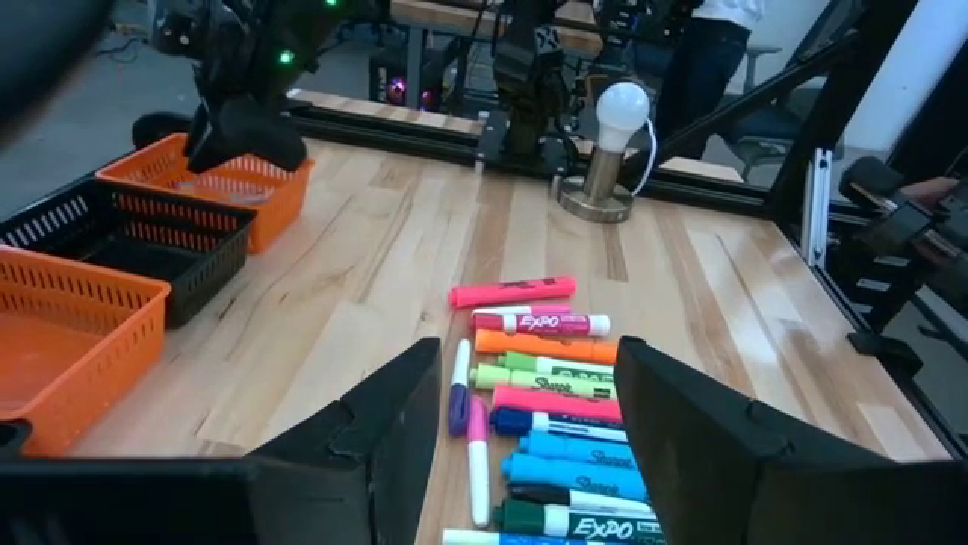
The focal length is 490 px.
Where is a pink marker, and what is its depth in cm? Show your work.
Location: (505, 292)
Edges: (449, 298), (575, 285)
Size in the image = √((575 - 449)² + (298 - 285)²) = 127 px
Physical size ≈ 11.9 cm
Depth = focal length × physical size / size in the image = 490 × 11.9 / 127 = 45.9 cm
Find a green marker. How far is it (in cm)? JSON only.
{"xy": [489, 376], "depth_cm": 35.4}
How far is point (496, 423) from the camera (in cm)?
32.4
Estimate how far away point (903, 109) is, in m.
2.843
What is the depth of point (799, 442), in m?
0.062
